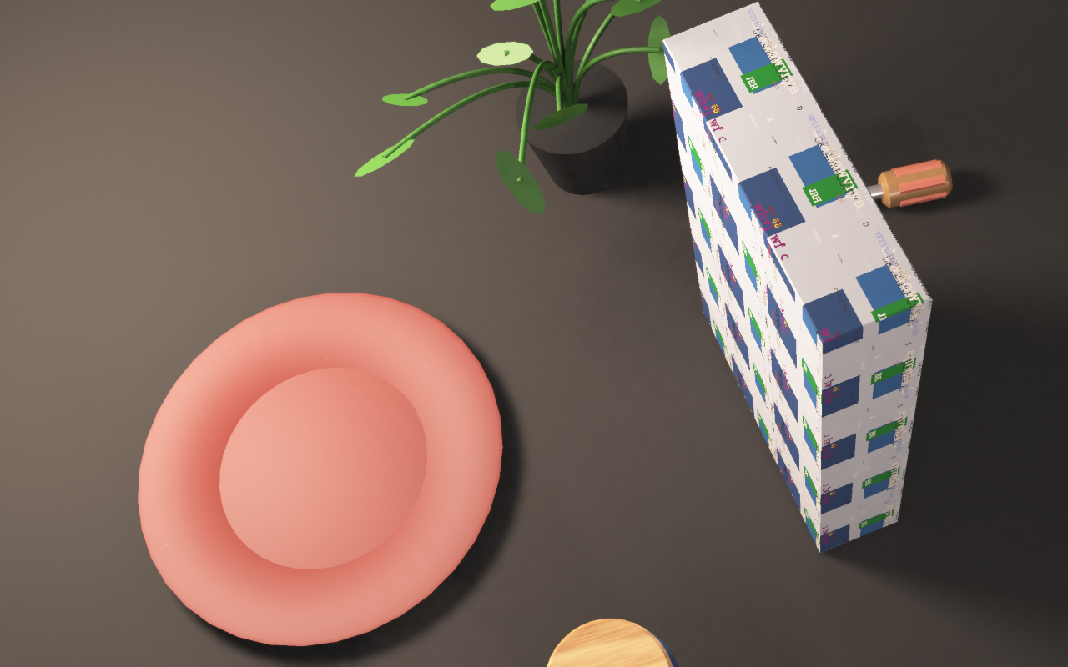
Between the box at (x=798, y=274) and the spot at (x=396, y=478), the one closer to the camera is the box at (x=798, y=274).
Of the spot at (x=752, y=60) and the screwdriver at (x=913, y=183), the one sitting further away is the screwdriver at (x=913, y=183).
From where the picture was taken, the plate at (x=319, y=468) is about 0.98 m away.
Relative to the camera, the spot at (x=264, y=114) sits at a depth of 1.13 m.
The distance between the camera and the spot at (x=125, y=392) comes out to 1.04 m.
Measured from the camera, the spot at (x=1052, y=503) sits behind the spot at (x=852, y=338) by 0.25 m.
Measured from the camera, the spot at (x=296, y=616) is 0.92 m away.
